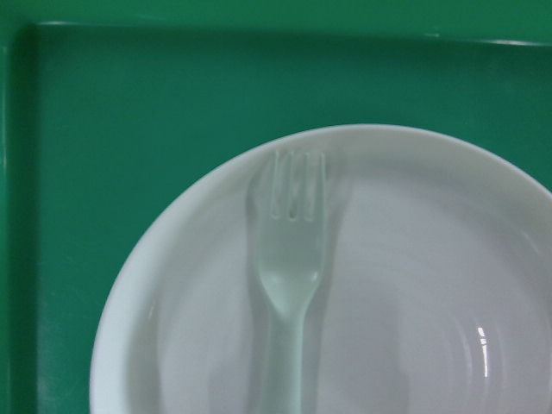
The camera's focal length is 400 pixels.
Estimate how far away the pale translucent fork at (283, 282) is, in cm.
15.3
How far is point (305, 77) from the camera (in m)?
0.15
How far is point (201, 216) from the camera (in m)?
0.14
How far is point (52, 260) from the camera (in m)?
0.16
